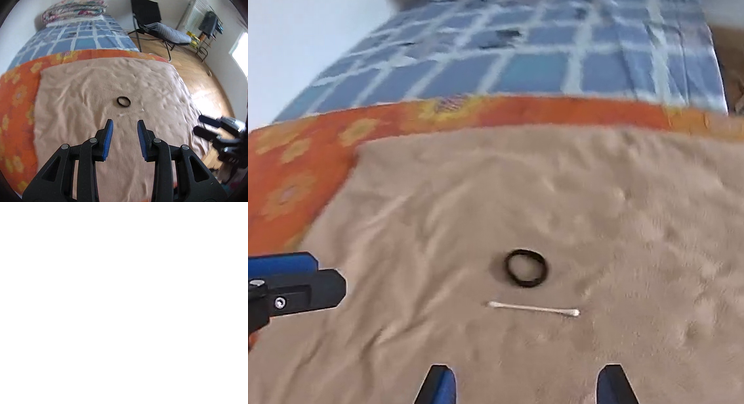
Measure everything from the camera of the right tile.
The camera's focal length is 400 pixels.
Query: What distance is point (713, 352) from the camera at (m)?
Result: 0.256
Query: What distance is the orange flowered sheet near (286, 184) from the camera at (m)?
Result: 0.598
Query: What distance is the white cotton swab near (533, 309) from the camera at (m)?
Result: 0.317
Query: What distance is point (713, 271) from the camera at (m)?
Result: 0.303
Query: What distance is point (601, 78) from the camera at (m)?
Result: 0.624
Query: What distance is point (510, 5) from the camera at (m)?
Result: 1.031
